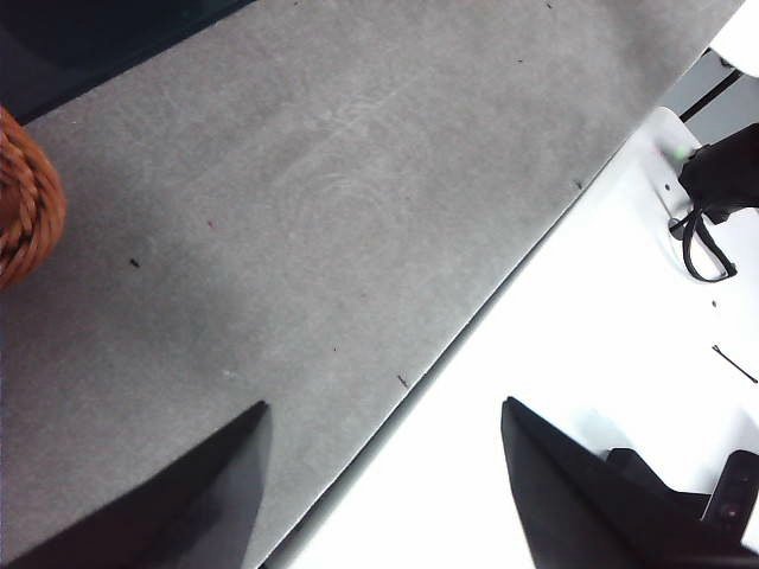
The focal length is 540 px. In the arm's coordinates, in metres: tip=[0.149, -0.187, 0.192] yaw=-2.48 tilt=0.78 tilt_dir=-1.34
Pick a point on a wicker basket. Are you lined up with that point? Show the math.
Wicker basket: pixel (32, 204)
Going straight down, the gripper lands at: (263, 447)
Error right in the image ~ -0.102 m
Error up in the image ~ 0.083 m
Image right, in the arm's axes = (cos(yaw), sin(yaw)) = (cos(-2.48), sin(-2.48)) = (-0.789, -0.614)
Image up, in the arm's axes = (-sin(yaw), cos(yaw)) = (0.614, -0.789)
Move = error right * image right + error up * image up = -0.102 * (-0.789, -0.614) + 0.083 * (0.614, -0.789) = (0.131, -0.003) m
New position = tip + move = (0.149, -0.187) + (0.131, -0.003) = (0.280, -0.190) m
Distance to move = sqrt(0.131**2 + (-0.003)**2) = 0.131 m
Lined up (within 0.02 m)? 0.131 >= 0.02, so no
